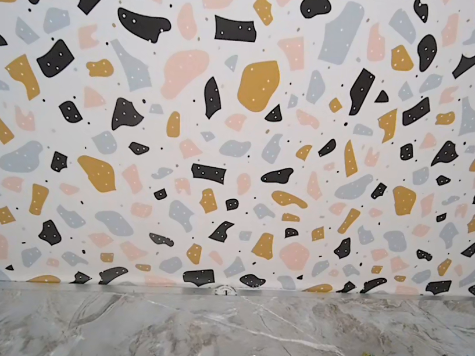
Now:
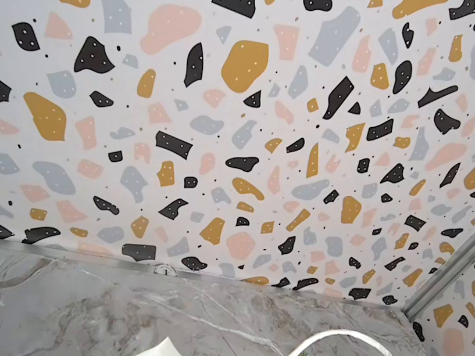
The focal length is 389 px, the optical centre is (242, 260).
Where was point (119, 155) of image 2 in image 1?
[163, 193]
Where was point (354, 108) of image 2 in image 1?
[381, 97]
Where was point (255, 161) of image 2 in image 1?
[290, 171]
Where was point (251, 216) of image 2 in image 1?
[298, 225]
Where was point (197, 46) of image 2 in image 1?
[211, 80]
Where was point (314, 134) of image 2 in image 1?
[344, 132]
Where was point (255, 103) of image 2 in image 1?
[277, 117]
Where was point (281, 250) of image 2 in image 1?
[338, 253]
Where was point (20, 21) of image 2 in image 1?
[63, 101]
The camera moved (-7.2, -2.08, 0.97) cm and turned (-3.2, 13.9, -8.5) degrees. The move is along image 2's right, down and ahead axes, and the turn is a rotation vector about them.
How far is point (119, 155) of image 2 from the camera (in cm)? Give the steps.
In image 1: (163, 193)
Lens distortion: small, but non-square pixels can throw off triangulation
Depth ≈ 53.8 cm
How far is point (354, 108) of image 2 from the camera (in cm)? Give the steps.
In image 1: (381, 97)
Lens distortion: small, but non-square pixels can throw off triangulation
Depth ≈ 57.8 cm
